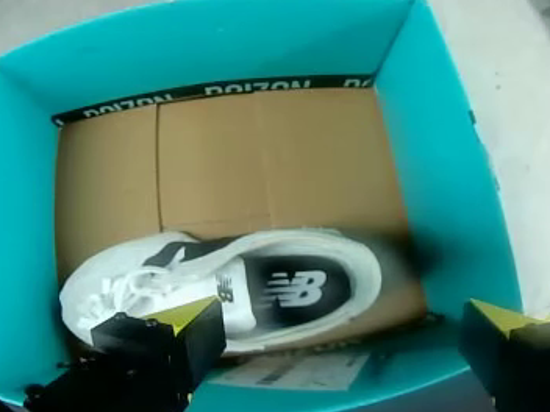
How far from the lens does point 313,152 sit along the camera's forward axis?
1.124 feet

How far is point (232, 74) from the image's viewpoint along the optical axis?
12.48 inches

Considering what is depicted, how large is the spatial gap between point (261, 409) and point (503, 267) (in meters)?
0.178

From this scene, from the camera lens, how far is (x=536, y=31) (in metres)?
1.331

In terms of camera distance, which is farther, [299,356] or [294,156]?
[294,156]

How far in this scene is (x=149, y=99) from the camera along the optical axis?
33.9 centimetres

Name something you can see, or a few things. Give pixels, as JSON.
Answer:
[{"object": "teal shoebox", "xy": [0, 166]}]

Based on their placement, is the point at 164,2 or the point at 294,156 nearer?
the point at 164,2

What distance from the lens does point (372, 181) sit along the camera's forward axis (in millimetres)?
335

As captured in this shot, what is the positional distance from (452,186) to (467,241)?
0.150ft

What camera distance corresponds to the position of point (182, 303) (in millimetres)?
228

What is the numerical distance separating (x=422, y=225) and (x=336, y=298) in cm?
11.3

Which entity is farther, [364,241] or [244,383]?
[364,241]

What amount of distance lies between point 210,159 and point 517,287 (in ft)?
0.990

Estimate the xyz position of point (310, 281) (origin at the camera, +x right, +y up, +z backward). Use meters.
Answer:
(0.028, -0.063, -0.270)

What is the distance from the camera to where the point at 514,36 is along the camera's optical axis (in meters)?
1.318

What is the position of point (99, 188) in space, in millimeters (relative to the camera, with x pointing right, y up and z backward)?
(-200, 16, -335)

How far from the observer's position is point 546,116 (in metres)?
1.215
